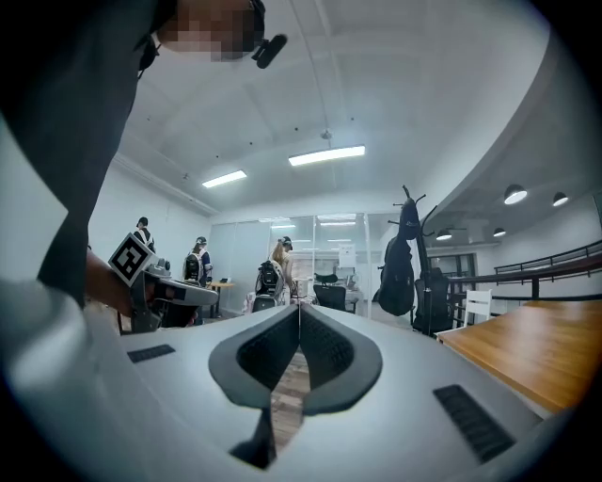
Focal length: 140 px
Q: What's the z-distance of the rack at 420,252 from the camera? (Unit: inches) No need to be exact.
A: 31 in
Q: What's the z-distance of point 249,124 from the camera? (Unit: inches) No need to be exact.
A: 89 in
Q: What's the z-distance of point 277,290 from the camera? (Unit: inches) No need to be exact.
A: 60 in
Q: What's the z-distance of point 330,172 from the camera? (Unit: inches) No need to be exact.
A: 121 in
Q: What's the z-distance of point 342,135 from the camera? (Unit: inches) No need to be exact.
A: 93 in
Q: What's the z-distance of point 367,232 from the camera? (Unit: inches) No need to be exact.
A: 106 in
